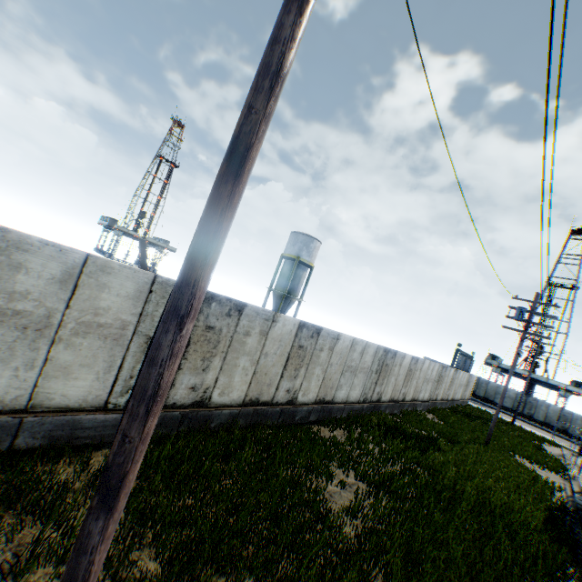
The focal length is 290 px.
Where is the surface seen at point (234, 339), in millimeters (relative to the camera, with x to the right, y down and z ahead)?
(-1530, 1309, 7832)

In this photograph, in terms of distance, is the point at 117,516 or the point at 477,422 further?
the point at 477,422

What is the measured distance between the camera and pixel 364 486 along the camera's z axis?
8383 millimetres

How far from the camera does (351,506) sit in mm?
6730

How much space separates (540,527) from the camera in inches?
360

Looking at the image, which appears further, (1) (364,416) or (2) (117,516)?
(1) (364,416)

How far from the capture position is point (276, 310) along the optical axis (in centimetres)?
3438

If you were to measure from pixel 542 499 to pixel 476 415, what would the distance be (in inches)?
711

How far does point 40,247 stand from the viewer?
15.4ft

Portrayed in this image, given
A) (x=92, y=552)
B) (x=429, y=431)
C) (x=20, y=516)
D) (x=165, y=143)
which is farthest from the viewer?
(x=165, y=143)

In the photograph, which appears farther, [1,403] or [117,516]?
[1,403]

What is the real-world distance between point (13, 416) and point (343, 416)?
11340 millimetres

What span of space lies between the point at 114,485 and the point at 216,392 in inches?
244

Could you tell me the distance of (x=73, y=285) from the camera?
5.09 metres

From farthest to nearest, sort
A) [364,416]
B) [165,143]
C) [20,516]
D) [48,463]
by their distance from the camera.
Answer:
1. [165,143]
2. [364,416]
3. [48,463]
4. [20,516]

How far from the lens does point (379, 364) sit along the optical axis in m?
14.6

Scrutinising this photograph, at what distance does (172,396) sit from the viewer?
6.92 meters

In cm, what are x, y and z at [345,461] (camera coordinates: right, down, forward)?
(163, 512, 874)

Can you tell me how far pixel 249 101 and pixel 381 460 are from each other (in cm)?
1189

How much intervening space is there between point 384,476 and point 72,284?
9.18 m

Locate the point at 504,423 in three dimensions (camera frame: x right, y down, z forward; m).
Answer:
(21.38, 13.26, 29.17)

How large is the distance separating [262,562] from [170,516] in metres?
1.60

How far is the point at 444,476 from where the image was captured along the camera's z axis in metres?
10.3
